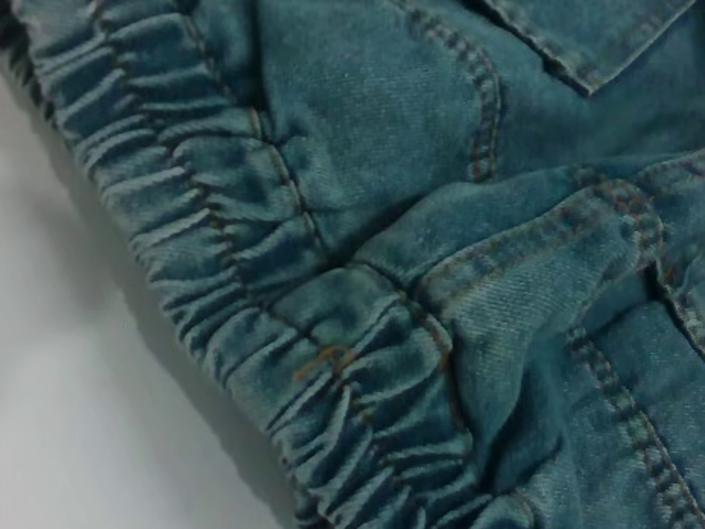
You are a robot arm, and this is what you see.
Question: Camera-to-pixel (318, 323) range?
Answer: 215 mm

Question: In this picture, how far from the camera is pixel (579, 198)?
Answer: 252 mm

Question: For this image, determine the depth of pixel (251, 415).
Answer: 205 mm

